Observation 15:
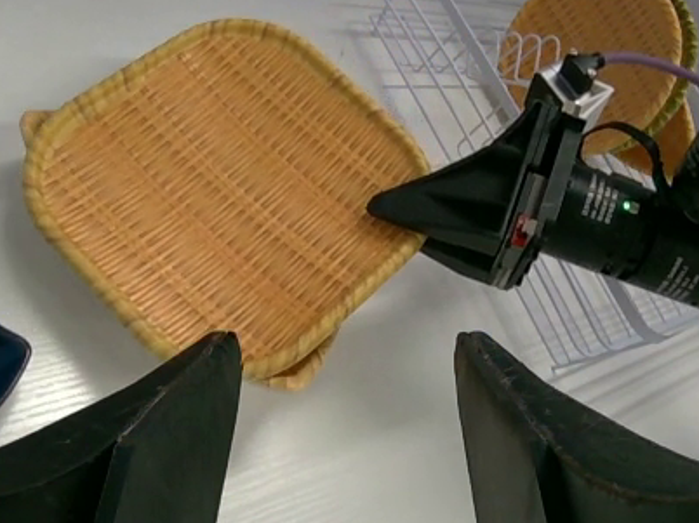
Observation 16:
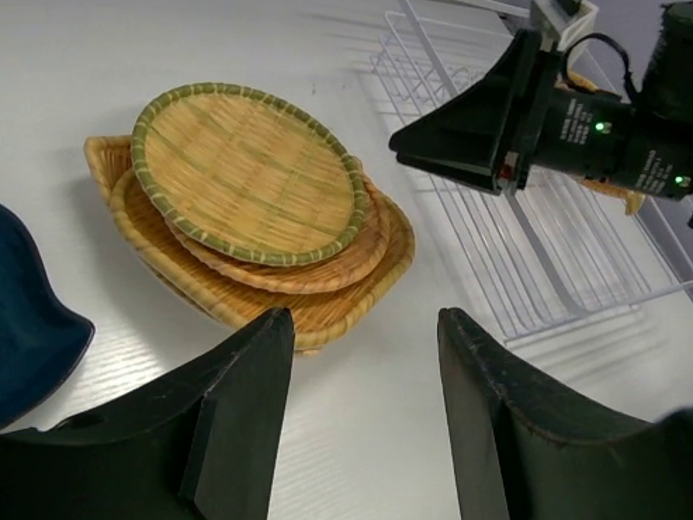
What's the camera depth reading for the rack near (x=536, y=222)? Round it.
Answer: 66 cm
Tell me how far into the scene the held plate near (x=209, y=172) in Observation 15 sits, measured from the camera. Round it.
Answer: 39 cm
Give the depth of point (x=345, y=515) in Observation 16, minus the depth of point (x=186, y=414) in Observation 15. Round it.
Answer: 27 cm
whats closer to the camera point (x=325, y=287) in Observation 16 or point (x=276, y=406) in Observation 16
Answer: point (x=276, y=406) in Observation 16
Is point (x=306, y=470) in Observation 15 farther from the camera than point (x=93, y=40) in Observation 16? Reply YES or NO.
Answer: NO
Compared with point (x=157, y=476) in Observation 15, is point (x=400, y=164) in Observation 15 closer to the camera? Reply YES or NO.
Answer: NO
